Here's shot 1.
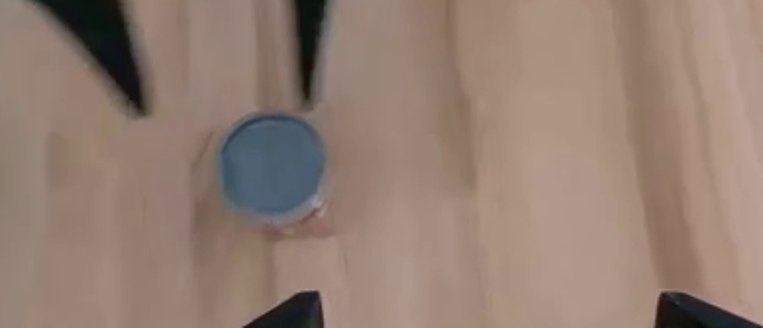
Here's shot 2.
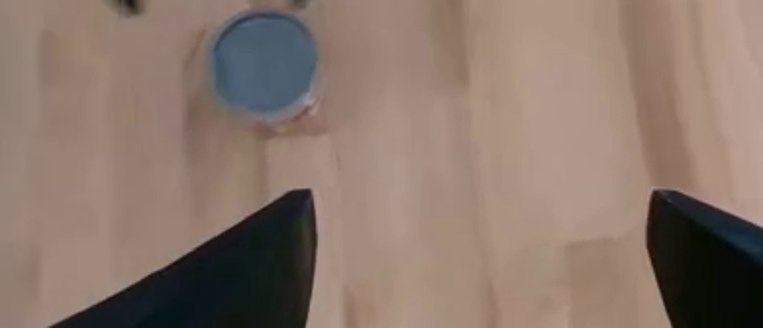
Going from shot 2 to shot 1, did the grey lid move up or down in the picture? down
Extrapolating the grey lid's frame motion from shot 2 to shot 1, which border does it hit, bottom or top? bottom
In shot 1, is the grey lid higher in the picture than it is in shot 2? no
